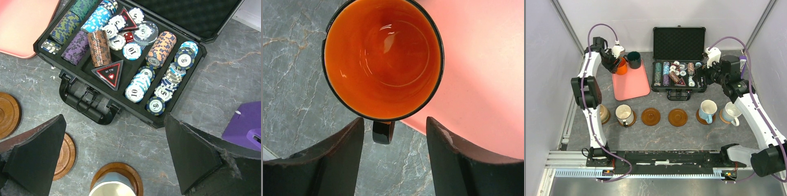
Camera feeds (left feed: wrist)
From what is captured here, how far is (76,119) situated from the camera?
39.3 centimetres

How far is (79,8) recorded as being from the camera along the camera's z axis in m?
0.381

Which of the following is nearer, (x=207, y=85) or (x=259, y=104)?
(x=259, y=104)

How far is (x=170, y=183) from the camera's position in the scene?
0.382 metres

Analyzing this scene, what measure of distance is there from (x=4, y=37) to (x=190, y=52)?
0.449 metres

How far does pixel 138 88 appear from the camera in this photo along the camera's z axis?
371 millimetres

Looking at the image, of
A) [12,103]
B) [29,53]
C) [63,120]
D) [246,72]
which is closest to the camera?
[63,120]

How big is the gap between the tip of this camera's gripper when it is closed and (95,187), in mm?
164

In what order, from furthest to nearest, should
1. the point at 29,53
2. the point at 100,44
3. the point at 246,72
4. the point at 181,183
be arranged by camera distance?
the point at 246,72, the point at 29,53, the point at 100,44, the point at 181,183

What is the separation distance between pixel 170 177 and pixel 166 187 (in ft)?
0.069

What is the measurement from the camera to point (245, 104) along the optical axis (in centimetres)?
42.2

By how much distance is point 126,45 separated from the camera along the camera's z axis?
1.251ft

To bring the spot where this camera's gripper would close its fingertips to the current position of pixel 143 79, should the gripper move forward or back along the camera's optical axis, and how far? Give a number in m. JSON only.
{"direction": "forward", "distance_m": 0.229}

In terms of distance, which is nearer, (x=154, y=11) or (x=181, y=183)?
(x=181, y=183)

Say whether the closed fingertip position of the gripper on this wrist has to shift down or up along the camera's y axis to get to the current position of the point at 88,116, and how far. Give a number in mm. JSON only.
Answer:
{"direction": "down", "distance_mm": 23}

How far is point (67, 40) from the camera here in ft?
1.241

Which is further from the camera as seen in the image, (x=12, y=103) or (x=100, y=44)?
(x=12, y=103)

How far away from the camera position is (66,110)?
39.6cm

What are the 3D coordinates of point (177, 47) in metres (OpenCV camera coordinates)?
(0.101, -0.111, 0.395)

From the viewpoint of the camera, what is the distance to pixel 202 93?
1.415 ft

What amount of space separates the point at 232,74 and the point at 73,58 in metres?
0.380

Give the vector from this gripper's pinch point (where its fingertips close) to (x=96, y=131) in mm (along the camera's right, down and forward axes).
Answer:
(-63, 57, 242)

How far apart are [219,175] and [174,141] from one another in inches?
2.16

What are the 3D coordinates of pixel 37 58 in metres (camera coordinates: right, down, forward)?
(-0.230, -0.098, 0.417)

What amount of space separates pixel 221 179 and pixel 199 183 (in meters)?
0.021

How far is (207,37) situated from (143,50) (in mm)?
145

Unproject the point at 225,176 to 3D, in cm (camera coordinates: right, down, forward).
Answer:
(3.7, 3.1, 7.1)
